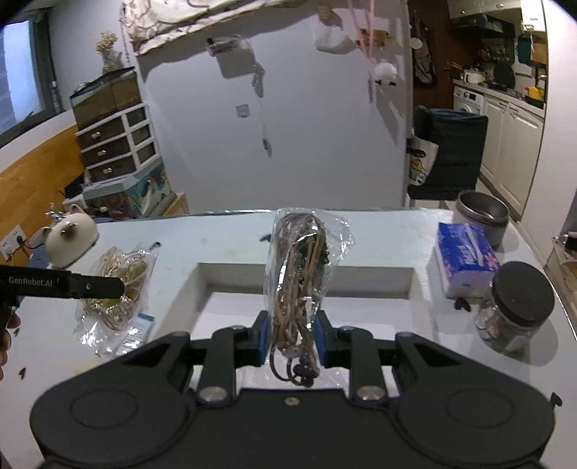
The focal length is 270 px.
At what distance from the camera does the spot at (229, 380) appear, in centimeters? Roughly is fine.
About 6 centimeters.

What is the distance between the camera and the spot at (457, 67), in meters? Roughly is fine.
About 2.00 meters.

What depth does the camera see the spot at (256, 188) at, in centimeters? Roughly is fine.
About 124 centimeters.

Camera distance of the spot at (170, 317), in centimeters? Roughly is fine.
About 33 centimeters.

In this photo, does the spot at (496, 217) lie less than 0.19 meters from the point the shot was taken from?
No.

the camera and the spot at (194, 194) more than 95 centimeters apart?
Yes.

